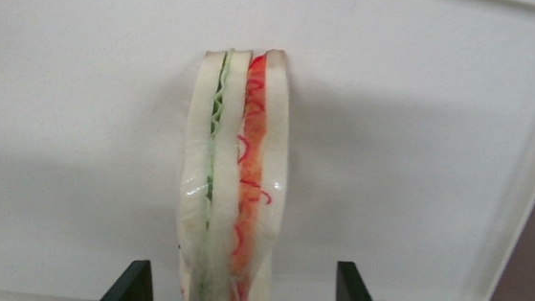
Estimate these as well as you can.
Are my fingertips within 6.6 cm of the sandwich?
Yes
